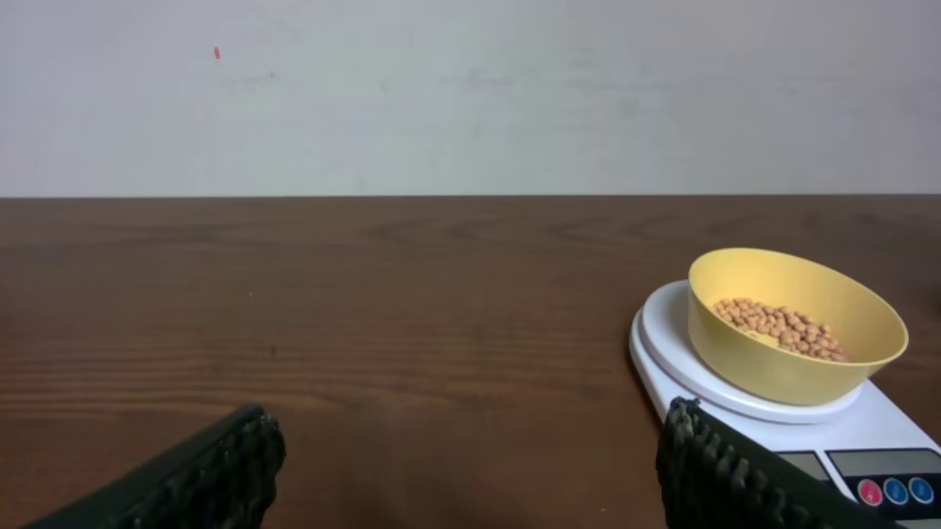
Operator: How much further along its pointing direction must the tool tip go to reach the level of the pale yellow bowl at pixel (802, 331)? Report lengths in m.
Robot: About 0.196 m
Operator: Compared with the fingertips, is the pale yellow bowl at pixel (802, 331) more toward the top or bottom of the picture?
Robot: Top
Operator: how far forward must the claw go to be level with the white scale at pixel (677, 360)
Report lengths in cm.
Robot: About 18.0 cm
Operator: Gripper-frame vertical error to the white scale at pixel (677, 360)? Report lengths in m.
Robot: 0.119 m down
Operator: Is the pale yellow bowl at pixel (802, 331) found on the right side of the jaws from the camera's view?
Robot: Yes
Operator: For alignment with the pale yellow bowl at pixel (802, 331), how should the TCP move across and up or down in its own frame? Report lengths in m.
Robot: 0.221 m to the right / 0.107 m down
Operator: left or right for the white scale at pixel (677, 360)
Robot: Right
